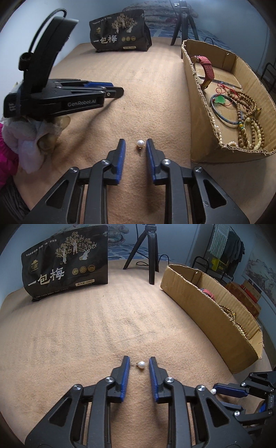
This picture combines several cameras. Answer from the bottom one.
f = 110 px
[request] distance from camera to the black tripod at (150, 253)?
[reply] Somewhere near 22 cm.
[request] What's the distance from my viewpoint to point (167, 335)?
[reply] Around 16 cm.
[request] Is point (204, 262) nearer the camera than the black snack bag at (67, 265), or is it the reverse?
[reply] That would be the black snack bag at (67, 265).
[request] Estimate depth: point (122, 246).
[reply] That's 79 cm.
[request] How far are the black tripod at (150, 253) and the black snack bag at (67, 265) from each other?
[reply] Roughly 21 cm in a straight line.
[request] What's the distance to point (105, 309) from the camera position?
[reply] I'd say 17 cm.
